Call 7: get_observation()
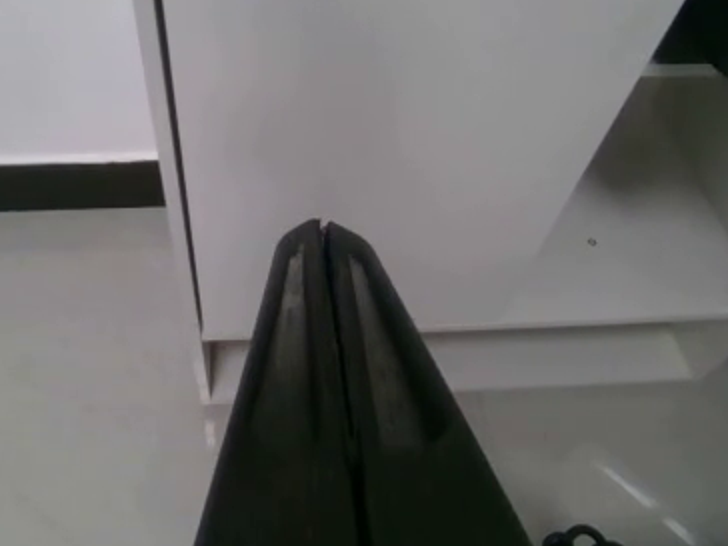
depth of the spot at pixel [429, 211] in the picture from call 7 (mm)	464
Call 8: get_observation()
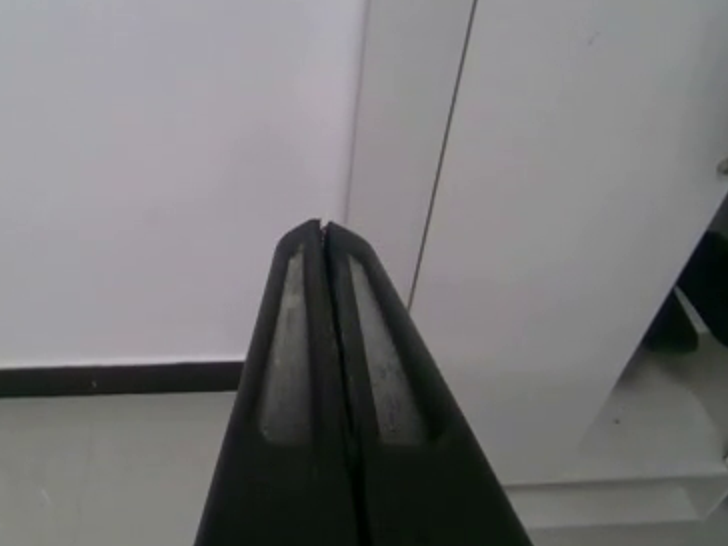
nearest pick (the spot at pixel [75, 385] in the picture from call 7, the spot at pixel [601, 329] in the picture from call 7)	spot at pixel [75, 385] in the picture from call 7
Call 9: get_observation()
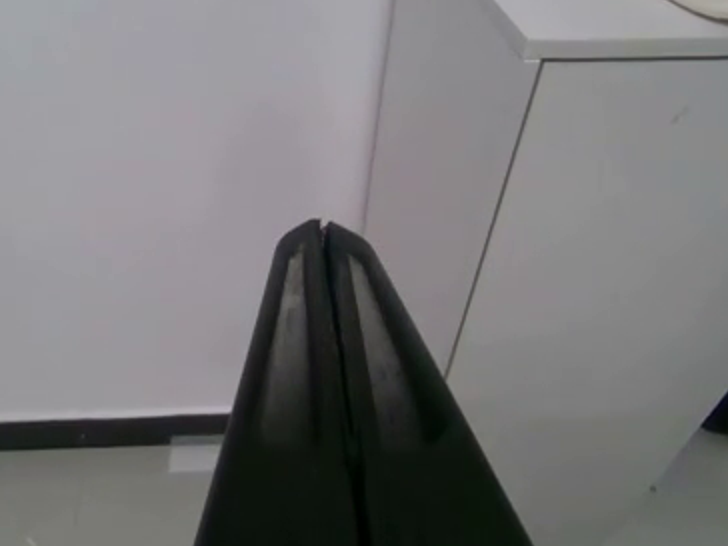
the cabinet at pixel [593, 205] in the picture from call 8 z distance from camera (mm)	616
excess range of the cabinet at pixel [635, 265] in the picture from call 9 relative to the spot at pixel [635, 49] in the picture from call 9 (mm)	123
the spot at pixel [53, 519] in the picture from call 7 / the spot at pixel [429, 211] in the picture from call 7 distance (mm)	458
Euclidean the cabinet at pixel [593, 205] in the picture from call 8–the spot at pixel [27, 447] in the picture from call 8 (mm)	928
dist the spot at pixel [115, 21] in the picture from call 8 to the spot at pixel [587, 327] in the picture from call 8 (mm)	627
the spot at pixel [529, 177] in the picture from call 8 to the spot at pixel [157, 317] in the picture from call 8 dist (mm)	664
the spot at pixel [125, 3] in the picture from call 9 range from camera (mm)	601
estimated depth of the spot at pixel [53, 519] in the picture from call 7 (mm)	587
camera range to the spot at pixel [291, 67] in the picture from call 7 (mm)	348
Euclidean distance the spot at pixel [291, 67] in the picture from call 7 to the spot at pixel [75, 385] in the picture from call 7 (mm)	476
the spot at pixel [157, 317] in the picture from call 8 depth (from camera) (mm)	1019
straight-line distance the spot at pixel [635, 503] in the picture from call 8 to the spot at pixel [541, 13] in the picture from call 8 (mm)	911
